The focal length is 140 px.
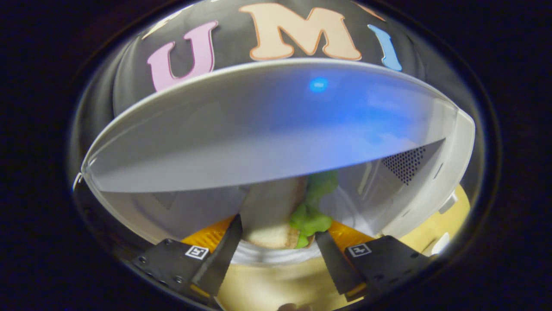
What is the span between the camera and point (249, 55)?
0.968ft

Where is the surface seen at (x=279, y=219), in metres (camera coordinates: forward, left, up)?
(0.121, -0.002, -0.066)

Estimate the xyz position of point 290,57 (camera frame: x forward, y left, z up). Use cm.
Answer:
(31.6, -4.1, 35.7)

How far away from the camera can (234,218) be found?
0.13 meters

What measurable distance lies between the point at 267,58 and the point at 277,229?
46.3 cm

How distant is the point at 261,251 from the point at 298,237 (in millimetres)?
59

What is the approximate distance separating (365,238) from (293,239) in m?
0.07

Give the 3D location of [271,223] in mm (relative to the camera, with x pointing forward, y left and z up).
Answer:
(121, 5, -71)

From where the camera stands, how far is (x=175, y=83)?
33.1cm

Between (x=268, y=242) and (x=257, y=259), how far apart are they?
0.183ft

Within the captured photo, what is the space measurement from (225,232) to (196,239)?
3.0cm

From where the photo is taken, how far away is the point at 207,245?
0.250ft

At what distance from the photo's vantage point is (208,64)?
1.020 feet

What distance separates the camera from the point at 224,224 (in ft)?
0.38

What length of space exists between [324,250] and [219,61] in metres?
0.54

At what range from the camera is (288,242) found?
0.11 m

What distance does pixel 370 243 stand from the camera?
6.6 cm

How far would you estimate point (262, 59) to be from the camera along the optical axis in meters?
0.31
